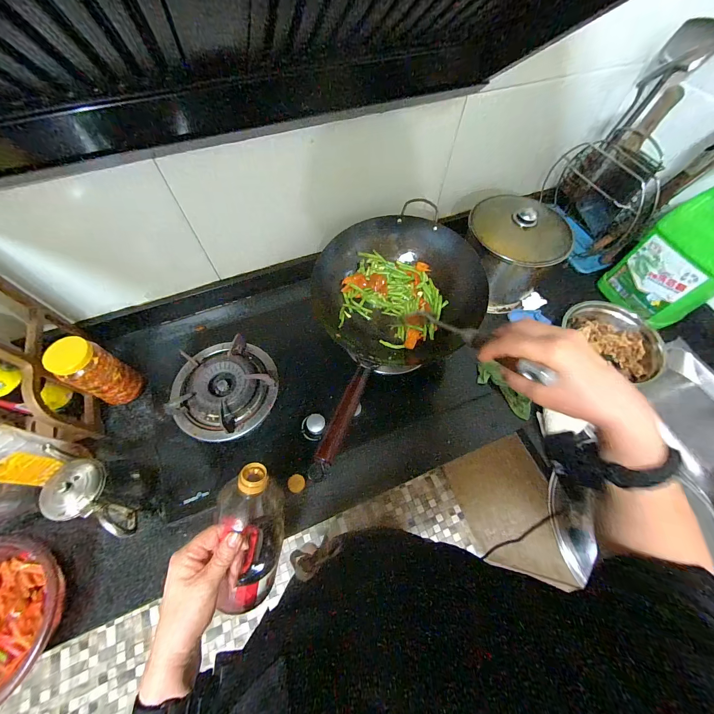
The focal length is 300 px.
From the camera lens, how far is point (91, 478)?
1.554 feet

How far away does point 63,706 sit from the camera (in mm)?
1004

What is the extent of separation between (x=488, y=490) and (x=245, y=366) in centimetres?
84.9

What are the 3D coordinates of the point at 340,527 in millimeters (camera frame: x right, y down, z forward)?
(-67, 687, 1222)

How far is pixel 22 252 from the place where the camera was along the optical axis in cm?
57.8

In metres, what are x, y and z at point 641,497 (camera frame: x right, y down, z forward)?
(0.267, 0.131, 0.285)

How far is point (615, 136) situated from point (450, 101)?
1.490 feet

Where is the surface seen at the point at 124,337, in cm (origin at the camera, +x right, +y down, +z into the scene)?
(-52.5, -4.4, 68.6)

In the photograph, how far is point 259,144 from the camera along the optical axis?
573 millimetres

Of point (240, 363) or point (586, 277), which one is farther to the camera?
point (586, 277)

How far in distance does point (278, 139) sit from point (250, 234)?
8.01 inches

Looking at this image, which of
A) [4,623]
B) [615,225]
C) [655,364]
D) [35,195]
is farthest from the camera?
[615,225]

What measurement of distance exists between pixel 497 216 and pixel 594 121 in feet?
1.40

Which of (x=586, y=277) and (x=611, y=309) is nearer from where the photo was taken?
(x=611, y=309)

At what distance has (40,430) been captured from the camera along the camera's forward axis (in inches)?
24.92

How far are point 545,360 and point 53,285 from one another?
35.58 inches

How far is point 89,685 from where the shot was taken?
1038 mm

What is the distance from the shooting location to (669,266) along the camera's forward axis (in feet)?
2.17

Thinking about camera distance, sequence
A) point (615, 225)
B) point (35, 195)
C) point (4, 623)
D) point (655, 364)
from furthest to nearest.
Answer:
point (615, 225) → point (655, 364) → point (35, 195) → point (4, 623)

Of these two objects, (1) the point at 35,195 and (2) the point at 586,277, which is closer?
(1) the point at 35,195

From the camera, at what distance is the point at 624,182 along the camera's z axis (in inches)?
29.10

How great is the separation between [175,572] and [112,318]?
0.60 metres

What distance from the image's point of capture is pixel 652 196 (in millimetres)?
694
